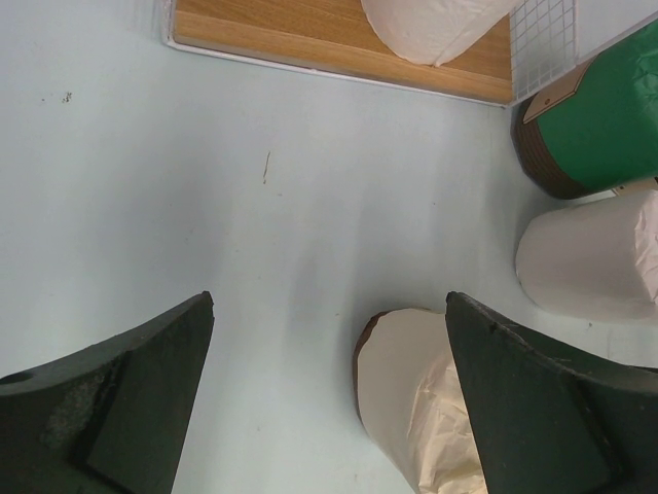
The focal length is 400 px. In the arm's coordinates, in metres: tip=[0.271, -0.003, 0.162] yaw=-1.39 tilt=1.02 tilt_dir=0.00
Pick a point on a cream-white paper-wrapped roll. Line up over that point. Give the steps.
Cream-white paper-wrapped roll: pixel (588, 256)
Spot straight below the gripper: (270, 297)
Gap right in the picture ≈ 0.224 m
Gap up in the picture ≈ 0.028 m
Picture right, in the arm's axes = (cos(yaw), sin(yaw)) = (cos(-1.39), sin(-1.39)) = (0.180, -0.984)
Picture up, in the arm's axes = (-sin(yaw), cos(yaw)) = (0.984, 0.180)
Move = gap right * picture right + gap up * picture up = 0.224 * (0.180, -0.984) + 0.028 * (0.984, 0.180) = (0.068, -0.215) m
Goal = tip + move = (0.271, -0.003) + (0.068, -0.215) = (0.339, -0.218) m
Length of the move = sqrt(0.068^2 + (-0.215)^2) = 0.225 m
Lined up before moving (within 0.02 m)? 0.225 >= 0.02, so no
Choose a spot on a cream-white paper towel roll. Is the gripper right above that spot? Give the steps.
Cream-white paper towel roll: pixel (426, 31)
Spot straight below the gripper: (270, 297)
Gap right in the picture ≈ 0.106 m
Gap up in the picture ≈ 0.198 m
Picture right, in the arm's axes = (cos(yaw), sin(yaw)) = (cos(-1.39), sin(-1.39)) = (0.180, -0.984)
Picture up, in the arm's axes = (-sin(yaw), cos(yaw)) = (0.984, 0.180)
Move = gap right * picture right + gap up * picture up = 0.106 * (0.180, -0.984) + 0.198 * (0.984, 0.180) = (0.214, -0.069) m
Goal = tip + move = (0.271, -0.003) + (0.214, -0.069) = (0.485, -0.072) m
Length of the move = sqrt(0.214^2 + (-0.069)^2) = 0.225 m
Lined up (within 0.02 m)? 0.225 >= 0.02, so no
